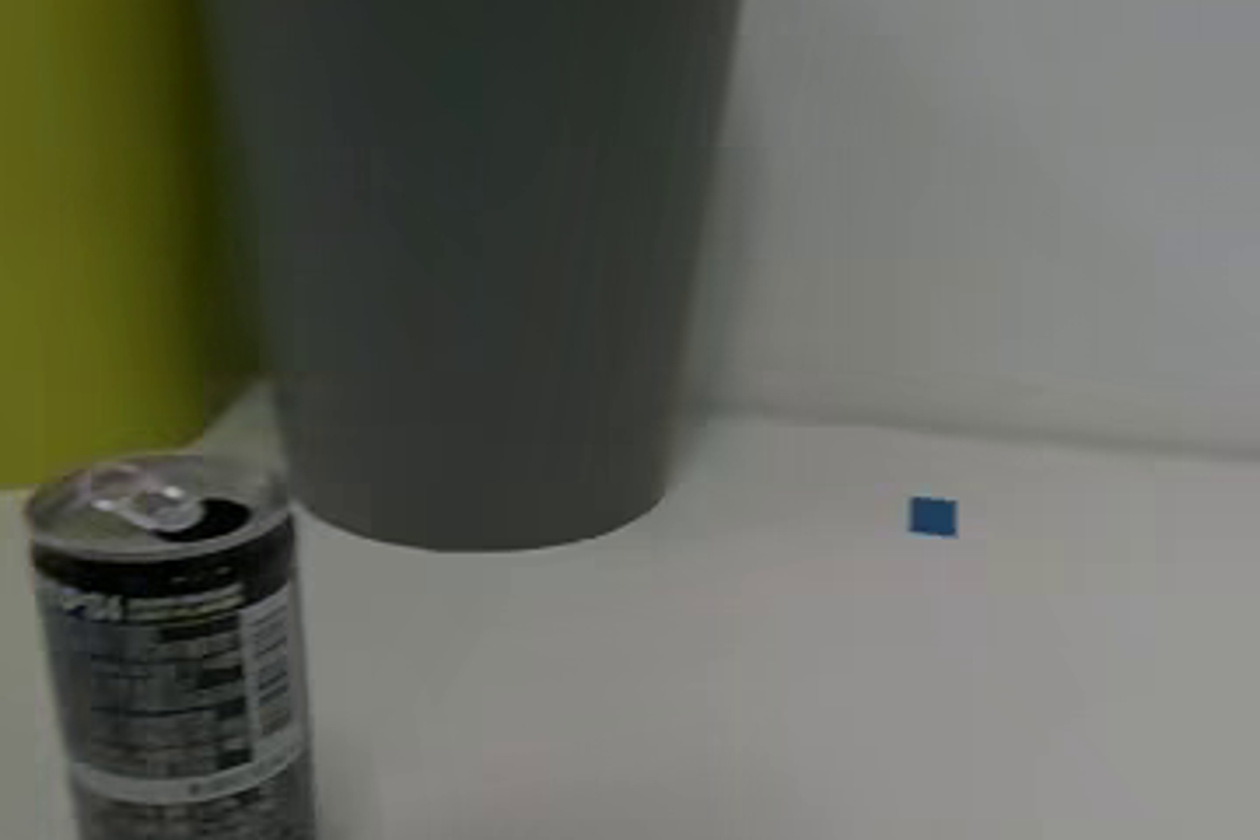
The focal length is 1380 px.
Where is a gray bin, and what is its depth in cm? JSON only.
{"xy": [481, 194], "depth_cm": 44.5}
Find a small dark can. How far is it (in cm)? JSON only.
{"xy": [180, 712], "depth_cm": 27.2}
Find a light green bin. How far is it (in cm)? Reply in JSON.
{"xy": [5, 159], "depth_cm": 48.5}
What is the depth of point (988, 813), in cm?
37.2
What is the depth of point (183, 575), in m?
0.26
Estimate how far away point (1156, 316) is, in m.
0.62
